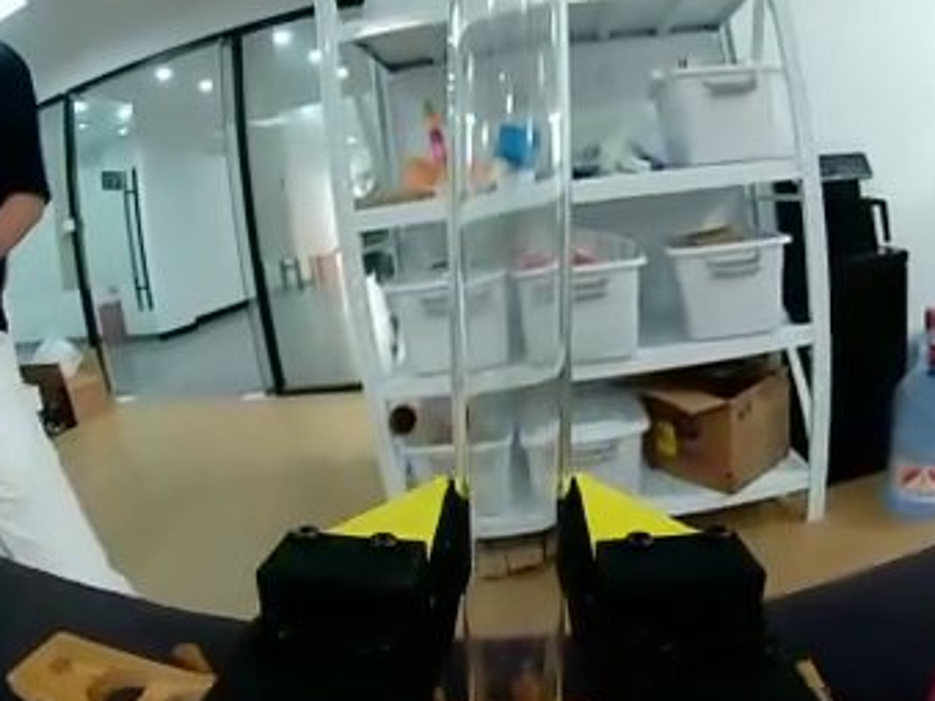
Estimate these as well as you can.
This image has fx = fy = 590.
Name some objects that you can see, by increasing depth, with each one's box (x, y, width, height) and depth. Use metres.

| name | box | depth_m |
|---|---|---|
| white plastic bin | [403, 417, 116, 102] | 0.101 |
| white plastic bin | [510, 232, 138, 132] | 1.288 |
| white plastic bin | [656, 66, 138, 100] | 1.300 |
| white plastic bin | [665, 235, 124, 104] | 1.317 |
| white metal shelf | [356, 157, 444, 75] | 1.318 |
| white metal shelf | [378, 323, 436, 77] | 1.337 |
| white plastic bin | [386, 270, 124, 105] | 1.346 |
| brown cardboard box | [640, 364, 152, 127] | 1.362 |
| white plastic bin | [519, 386, 132, 119] | 1.429 |
| white metal shelf | [477, 453, 334, 88] | 1.453 |
| brown cardboard box | [22, 350, 91, 86] | 2.786 |

